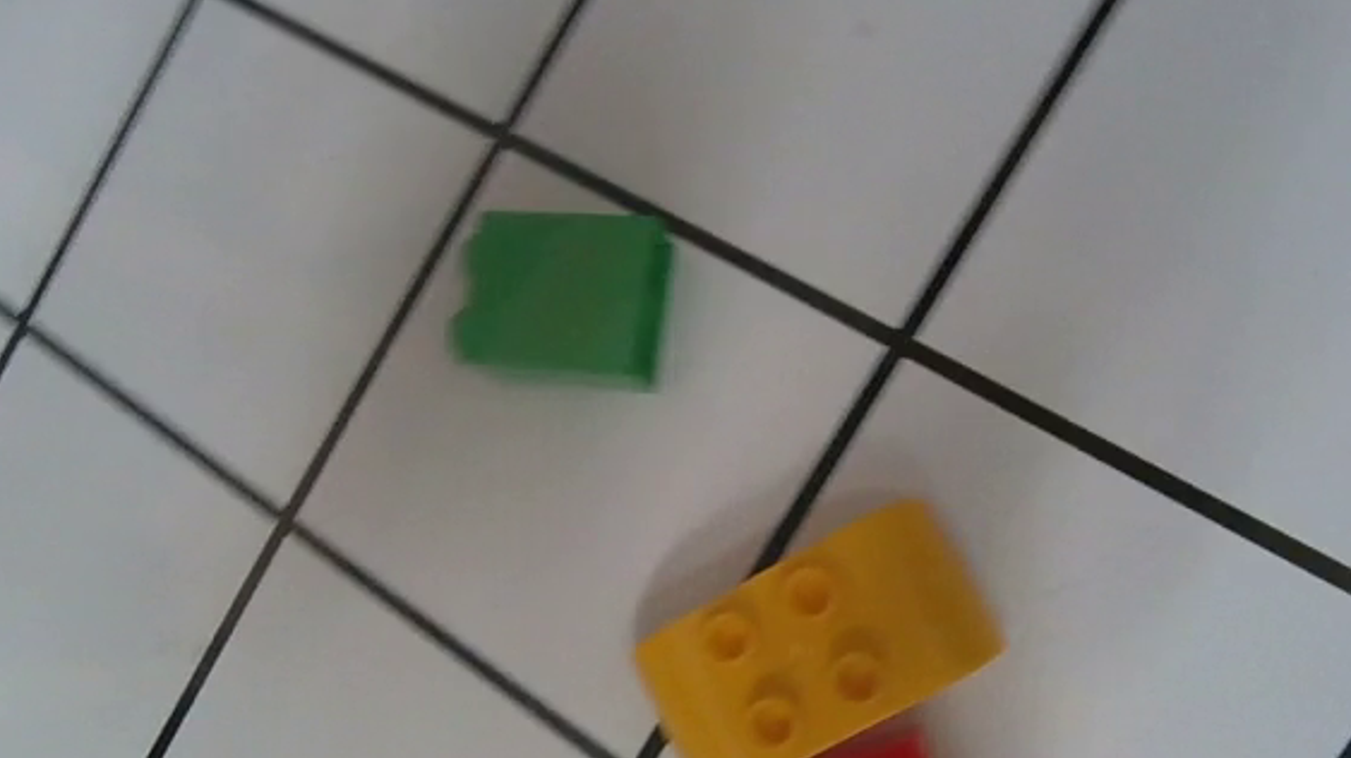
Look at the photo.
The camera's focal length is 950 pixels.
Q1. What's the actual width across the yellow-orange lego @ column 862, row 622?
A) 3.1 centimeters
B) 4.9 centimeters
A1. A) 3.1 centimeters

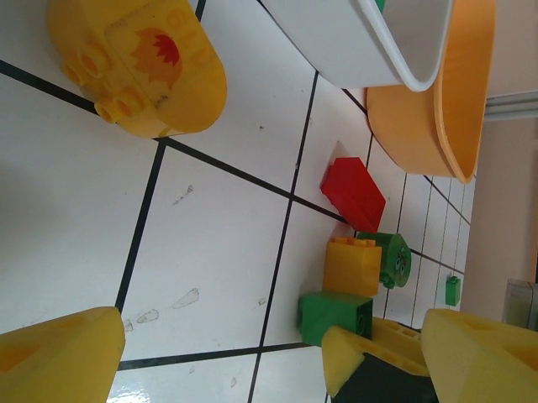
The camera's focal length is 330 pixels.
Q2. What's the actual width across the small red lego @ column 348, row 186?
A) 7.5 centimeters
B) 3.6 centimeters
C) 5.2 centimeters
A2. B) 3.6 centimeters

